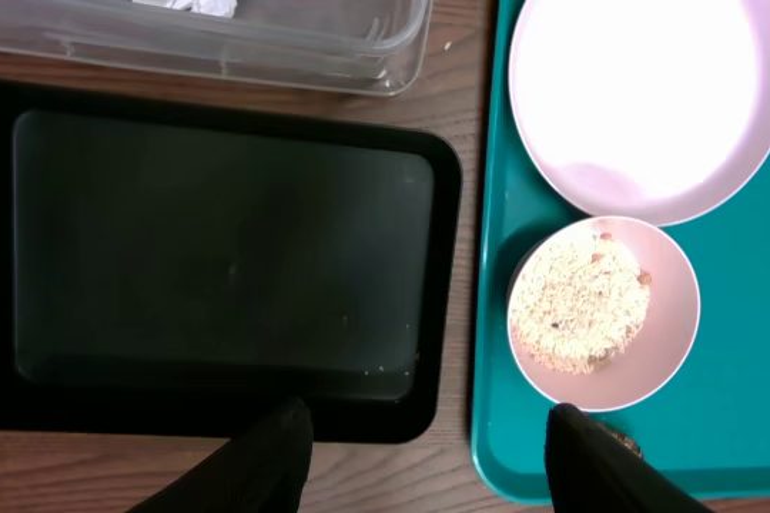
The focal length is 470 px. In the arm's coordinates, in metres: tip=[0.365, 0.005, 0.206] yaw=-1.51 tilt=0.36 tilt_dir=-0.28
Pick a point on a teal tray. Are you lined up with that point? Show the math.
Teal tray: pixel (722, 432)
Going straight down, the gripper lands at: (389, 271)
Gap right in the picture: about 0.254 m
Gap up in the picture: about -0.128 m
Picture right, in the arm's axes = (cos(yaw), sin(yaw)) = (cos(-1.51), sin(-1.51)) = (0.061, -0.998)
Picture up, in the arm's axes = (-sin(yaw), cos(yaw)) = (0.998, 0.061)
Move = gap right * picture right + gap up * picture up = 0.254 * (0.061, -0.998) + (-0.128) * (0.998, 0.061) = (-0.112, -0.261) m
New position = tip + move = (0.365, 0.005) + (-0.112, -0.261) = (0.253, -0.256) m
Distance to move = sqrt((-0.112)^2 + (-0.261)^2) = 0.284 m
Lined up (within 0.02 m)? 0.284 >= 0.02, so no
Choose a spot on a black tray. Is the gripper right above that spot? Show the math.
Black tray: pixel (218, 242)
Going straight down, the gripper lands at: (389, 271)
Gap right in the picture: about -0.106 m
Gap up in the picture: about 0.019 m
Picture right, in the arm's axes = (cos(yaw), sin(yaw)) = (cos(-1.51), sin(-1.51)) = (0.061, -0.998)
Picture up, in the arm's axes = (-sin(yaw), cos(yaw)) = (0.998, 0.061)
Move = gap right * picture right + gap up * picture up = -0.106 * (0.061, -0.998) + 0.019 * (0.998, 0.061) = (0.012, 0.107) m
New position = tip + move = (0.365, 0.005) + (0.012, 0.107) = (0.377, 0.112) m
Distance to move = sqrt(0.012^2 + 0.107^2) = 0.108 m
Lined up (within 0.02 m)? 0.108 >= 0.02, so no
